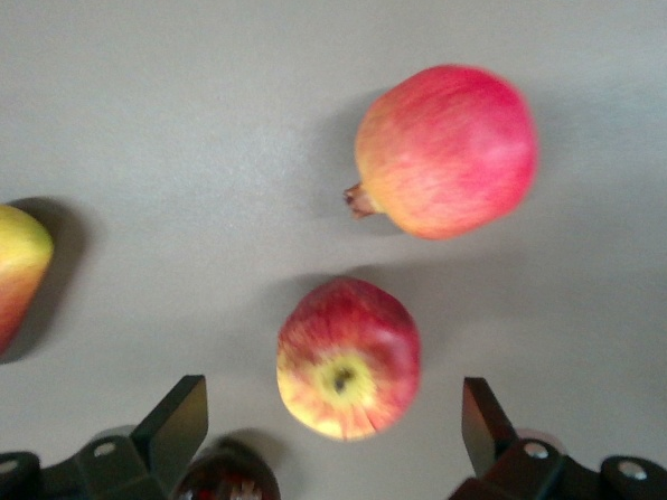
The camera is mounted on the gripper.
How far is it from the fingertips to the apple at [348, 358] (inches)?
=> Roughly 1.0 in.
